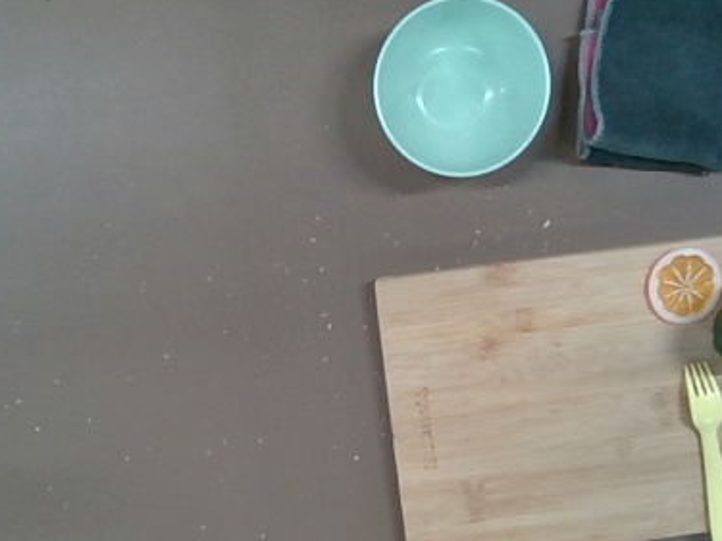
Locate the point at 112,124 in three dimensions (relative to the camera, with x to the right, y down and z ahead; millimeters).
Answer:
(-188, -110, 567)

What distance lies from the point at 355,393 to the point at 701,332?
27.2 cm

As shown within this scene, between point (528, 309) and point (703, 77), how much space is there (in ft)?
0.684

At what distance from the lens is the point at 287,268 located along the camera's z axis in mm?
580

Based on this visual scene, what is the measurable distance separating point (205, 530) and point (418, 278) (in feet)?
0.896

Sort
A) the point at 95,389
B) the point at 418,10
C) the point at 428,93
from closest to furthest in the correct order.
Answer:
1. the point at 418,10
2. the point at 428,93
3. the point at 95,389

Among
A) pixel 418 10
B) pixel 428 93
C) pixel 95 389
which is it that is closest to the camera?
pixel 418 10

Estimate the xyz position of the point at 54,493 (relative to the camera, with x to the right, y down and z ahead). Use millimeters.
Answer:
(-252, 184, 598)

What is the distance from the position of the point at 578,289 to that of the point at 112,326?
363 millimetres

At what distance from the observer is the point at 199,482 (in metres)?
0.598

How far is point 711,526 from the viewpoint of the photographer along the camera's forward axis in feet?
1.920

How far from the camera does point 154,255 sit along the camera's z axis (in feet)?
1.896

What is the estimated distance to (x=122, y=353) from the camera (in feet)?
1.922

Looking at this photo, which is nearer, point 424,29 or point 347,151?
point 424,29

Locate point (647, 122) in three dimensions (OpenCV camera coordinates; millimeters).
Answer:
(205, -106, 541)

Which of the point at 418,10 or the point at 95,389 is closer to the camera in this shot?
the point at 418,10

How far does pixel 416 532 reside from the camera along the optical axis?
0.589 m

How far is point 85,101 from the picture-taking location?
56.5cm

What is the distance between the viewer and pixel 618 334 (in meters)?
0.572

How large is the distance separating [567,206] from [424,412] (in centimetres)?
19.3

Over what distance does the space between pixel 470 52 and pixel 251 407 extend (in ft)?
1.037

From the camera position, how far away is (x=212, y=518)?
60.1 centimetres

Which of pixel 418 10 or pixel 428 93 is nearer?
pixel 418 10
